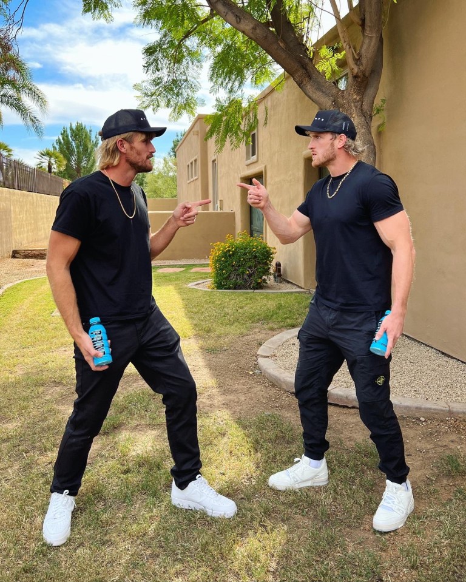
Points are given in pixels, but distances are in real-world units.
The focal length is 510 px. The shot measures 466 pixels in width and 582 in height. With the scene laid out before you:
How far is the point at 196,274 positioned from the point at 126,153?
35.1 feet

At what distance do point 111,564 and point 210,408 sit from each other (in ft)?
6.64

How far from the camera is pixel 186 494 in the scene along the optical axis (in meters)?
2.83

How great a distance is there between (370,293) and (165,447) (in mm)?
1866

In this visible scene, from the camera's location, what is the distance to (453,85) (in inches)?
198

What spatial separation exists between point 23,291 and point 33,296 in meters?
0.88

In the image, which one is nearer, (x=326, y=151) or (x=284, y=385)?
(x=326, y=151)

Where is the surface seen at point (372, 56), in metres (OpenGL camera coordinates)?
(1.41, 2.38, -5.14)

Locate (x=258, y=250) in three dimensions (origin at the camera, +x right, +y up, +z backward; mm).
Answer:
(521, 829, -10484)

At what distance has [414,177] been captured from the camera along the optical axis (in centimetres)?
586

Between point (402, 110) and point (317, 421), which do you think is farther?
point (402, 110)

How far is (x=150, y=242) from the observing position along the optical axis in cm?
306

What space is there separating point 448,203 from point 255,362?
263cm

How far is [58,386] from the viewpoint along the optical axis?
5.00 metres

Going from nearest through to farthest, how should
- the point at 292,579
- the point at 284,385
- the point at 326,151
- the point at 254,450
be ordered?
1. the point at 292,579
2. the point at 326,151
3. the point at 254,450
4. the point at 284,385

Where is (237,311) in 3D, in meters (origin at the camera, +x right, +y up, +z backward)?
(0.07, -0.33, -8.13)

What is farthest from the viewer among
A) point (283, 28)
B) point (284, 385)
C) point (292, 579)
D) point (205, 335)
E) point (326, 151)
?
point (205, 335)

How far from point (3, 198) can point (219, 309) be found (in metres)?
11.7

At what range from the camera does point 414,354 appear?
547 cm

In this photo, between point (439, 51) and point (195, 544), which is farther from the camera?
point (439, 51)

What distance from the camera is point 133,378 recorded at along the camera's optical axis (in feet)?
17.1

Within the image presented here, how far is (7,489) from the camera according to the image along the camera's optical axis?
306 cm

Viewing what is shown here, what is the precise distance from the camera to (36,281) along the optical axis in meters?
12.3
